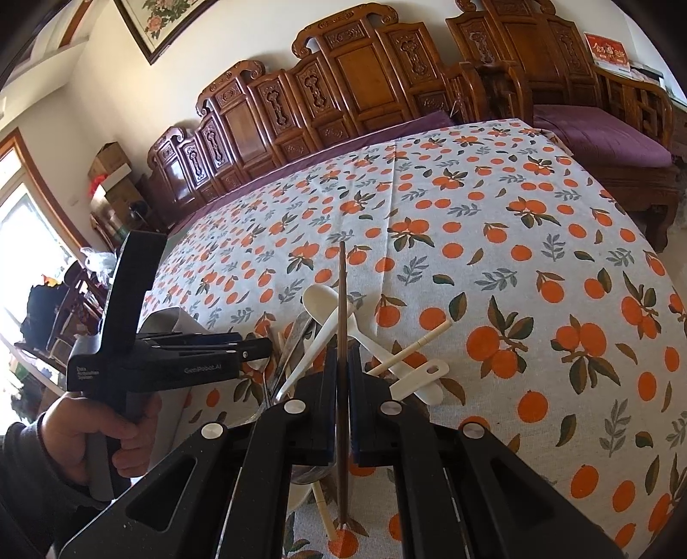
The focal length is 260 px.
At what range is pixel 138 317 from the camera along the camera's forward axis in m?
0.13

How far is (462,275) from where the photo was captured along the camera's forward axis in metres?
0.21

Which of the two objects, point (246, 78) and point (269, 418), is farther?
point (246, 78)

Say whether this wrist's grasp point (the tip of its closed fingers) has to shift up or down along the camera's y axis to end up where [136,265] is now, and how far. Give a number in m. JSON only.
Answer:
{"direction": "up", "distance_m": 0.052}

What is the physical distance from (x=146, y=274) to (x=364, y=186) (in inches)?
13.69

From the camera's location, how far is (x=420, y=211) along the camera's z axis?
0.29m

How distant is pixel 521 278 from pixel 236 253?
424 mm

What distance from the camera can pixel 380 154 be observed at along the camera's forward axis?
477mm

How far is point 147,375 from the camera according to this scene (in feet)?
0.39

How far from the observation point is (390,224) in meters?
0.30

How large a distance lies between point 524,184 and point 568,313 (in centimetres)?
19.1

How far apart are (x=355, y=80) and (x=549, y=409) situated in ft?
4.19

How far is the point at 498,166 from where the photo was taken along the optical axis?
295 mm

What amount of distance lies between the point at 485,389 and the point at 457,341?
4.3 cm

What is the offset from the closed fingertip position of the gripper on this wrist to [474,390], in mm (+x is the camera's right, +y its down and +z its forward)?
(84, 27, 16)

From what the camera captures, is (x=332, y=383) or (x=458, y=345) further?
(x=458, y=345)

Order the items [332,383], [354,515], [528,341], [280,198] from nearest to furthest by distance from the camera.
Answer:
[332,383]
[354,515]
[528,341]
[280,198]

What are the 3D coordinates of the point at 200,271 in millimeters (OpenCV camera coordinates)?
(-275, -36, 463)

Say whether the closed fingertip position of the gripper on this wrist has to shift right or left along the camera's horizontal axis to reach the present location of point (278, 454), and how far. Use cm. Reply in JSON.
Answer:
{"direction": "left", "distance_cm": 1.8}

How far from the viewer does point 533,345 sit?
143 millimetres

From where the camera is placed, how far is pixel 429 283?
220 millimetres

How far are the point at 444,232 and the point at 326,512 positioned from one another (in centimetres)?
26.2

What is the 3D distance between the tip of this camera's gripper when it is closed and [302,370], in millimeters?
75

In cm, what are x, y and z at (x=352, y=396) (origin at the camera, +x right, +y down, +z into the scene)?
(0.4, 3.7, 8.7)

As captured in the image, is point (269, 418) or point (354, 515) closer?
point (269, 418)

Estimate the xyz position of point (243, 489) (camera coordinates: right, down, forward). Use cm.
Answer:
(-2.3, 4.6, 4.5)

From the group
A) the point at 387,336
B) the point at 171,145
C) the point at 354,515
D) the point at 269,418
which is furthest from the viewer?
the point at 171,145
